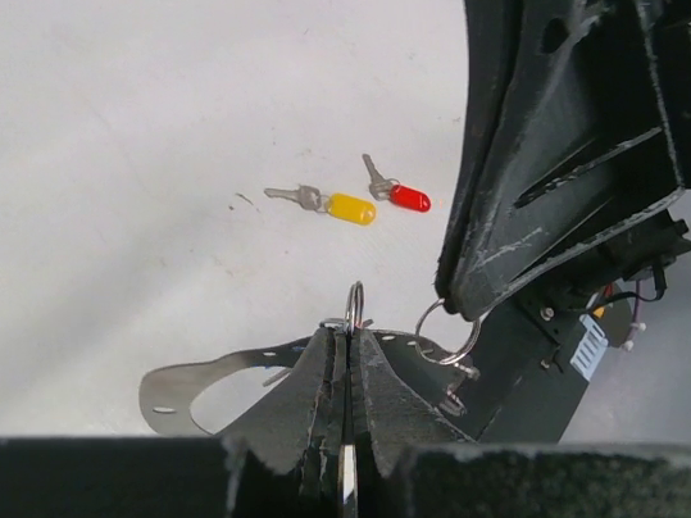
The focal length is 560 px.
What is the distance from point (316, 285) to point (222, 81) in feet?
0.63

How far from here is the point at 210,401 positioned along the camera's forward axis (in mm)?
386

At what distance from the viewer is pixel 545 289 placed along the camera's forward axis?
558 millimetres

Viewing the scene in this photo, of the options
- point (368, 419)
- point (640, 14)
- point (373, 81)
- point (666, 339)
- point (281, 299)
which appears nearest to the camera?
point (368, 419)

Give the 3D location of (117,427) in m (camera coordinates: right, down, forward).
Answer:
(-0.144, 0.106, 0.349)

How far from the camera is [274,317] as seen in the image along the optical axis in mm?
422

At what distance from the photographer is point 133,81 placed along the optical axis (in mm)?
443

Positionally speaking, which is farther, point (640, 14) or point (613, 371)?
point (613, 371)

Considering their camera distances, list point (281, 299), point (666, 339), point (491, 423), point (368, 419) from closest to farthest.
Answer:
point (368, 419)
point (281, 299)
point (491, 423)
point (666, 339)

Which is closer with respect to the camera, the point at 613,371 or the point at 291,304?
the point at 291,304

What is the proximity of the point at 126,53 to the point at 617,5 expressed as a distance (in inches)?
16.26

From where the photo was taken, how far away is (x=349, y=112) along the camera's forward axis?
0.53m

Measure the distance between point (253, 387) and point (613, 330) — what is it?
404 mm

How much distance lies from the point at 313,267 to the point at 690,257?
1.733 feet

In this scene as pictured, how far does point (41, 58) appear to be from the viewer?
417 millimetres

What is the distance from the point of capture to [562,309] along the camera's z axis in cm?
56.0

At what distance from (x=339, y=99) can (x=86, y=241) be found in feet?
0.87

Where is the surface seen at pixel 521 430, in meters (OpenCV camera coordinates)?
(0.156, 0.152, 0.488)

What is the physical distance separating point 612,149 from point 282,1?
47.5cm

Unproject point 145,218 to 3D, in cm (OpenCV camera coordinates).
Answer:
(-14.5, -2.9, 40.6)

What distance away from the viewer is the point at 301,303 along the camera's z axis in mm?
436

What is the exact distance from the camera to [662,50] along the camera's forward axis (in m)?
0.13

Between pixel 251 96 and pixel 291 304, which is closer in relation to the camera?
pixel 291 304
